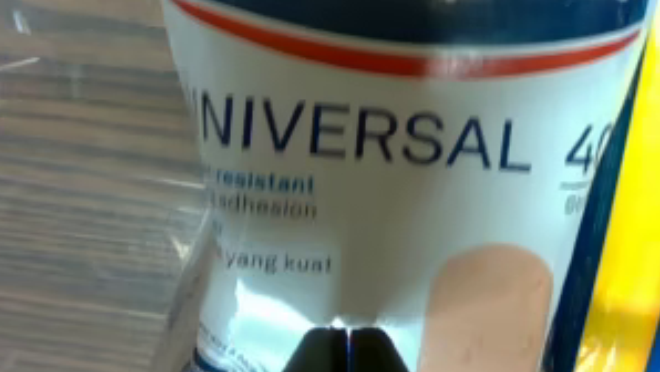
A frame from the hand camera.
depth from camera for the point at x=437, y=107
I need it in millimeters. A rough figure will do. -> 108 mm
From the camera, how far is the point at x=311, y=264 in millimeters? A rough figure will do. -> 117 mm
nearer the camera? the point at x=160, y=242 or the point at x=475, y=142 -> The point at x=475, y=142
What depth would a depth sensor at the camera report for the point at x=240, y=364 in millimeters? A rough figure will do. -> 121 mm
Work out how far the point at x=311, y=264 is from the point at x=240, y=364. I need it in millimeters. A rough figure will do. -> 21 mm
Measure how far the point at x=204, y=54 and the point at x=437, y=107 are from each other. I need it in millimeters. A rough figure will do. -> 36 mm
